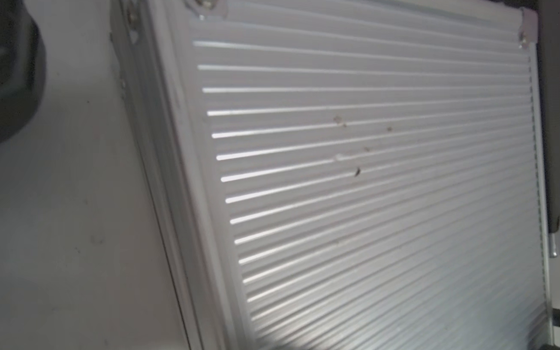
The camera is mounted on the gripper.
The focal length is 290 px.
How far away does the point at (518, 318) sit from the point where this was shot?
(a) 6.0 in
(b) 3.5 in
a
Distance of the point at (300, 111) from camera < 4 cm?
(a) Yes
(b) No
b
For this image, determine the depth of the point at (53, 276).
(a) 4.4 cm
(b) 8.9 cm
b
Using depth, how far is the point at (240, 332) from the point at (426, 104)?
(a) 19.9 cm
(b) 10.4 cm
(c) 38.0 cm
b
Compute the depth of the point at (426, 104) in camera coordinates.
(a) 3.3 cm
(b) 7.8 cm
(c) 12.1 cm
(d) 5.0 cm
c
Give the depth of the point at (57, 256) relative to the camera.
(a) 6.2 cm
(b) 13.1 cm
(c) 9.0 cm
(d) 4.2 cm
c
